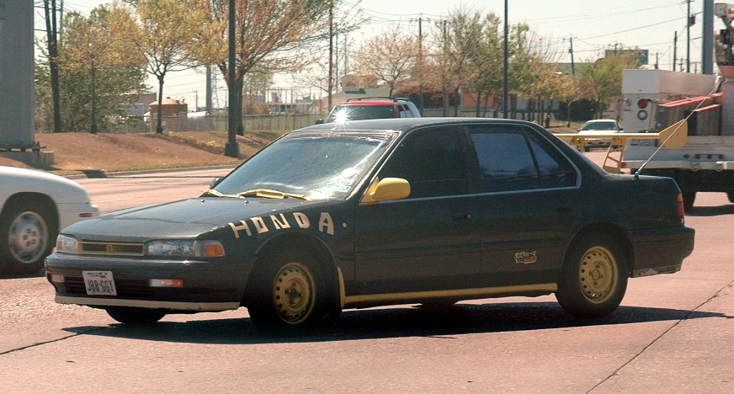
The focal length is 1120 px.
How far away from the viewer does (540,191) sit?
828cm

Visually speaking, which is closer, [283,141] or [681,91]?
[283,141]

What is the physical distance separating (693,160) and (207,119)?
52807 mm

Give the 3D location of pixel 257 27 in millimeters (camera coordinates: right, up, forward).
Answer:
(-5221, 8124, 53656)

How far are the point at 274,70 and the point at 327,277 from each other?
5000 centimetres

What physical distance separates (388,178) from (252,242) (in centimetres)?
109

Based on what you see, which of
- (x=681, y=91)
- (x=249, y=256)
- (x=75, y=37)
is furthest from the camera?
(x=75, y=37)

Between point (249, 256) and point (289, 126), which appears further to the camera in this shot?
point (289, 126)

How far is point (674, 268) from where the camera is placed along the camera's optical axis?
352 inches

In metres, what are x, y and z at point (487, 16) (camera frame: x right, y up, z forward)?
(8.38, 12.52, 77.69)

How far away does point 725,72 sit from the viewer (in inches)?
800

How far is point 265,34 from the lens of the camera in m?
53.9

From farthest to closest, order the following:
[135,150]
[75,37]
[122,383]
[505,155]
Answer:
[75,37], [135,150], [505,155], [122,383]

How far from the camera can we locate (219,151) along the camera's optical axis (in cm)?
4672

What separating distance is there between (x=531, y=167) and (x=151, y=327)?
3007 mm

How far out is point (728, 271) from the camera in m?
11.5

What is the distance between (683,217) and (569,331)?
1.89 metres

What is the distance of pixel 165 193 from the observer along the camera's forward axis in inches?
935

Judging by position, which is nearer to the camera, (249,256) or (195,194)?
(249,256)

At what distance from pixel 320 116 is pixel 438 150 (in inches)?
2710

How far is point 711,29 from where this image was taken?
109 ft

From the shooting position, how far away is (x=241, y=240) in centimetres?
700

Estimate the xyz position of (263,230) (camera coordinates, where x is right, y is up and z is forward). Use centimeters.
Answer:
(-66, -21, 706)
